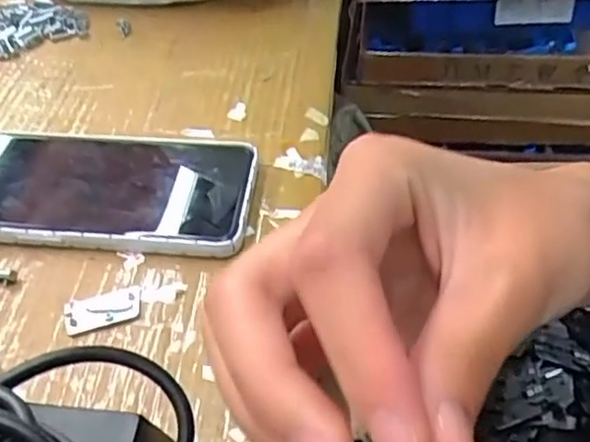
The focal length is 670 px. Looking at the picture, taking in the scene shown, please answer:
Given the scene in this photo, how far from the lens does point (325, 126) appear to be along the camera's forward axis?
406mm

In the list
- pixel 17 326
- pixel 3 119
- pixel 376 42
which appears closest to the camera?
pixel 17 326

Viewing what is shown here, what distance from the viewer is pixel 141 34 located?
0.487m

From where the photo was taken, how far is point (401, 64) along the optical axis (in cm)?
95.2

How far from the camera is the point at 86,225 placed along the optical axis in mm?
328

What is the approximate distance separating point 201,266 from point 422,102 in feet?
2.326

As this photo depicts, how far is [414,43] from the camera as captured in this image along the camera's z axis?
37.35 inches

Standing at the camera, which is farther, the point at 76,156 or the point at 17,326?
the point at 76,156

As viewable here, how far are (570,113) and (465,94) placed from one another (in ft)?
0.490

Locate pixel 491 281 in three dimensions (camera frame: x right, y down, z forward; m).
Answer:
(0.043, 0.013, 0.150)

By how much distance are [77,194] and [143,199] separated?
0.037m

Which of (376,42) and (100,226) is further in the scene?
(376,42)

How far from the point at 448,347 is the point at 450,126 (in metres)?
0.894

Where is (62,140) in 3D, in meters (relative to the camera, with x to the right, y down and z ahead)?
(-0.133, -0.046, 0.377)

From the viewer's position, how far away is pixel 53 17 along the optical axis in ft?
1.601

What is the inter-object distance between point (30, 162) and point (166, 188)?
0.088 metres

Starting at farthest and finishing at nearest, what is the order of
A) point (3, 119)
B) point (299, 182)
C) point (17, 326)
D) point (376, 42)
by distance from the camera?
point (376, 42)
point (3, 119)
point (299, 182)
point (17, 326)

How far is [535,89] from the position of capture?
95.2 cm

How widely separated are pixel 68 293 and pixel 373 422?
23.0cm

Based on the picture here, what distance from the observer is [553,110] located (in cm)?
96.2

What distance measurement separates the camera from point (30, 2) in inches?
20.52

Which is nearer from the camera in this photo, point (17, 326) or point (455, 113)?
point (17, 326)

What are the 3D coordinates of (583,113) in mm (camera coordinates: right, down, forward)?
(403, -150, 960)
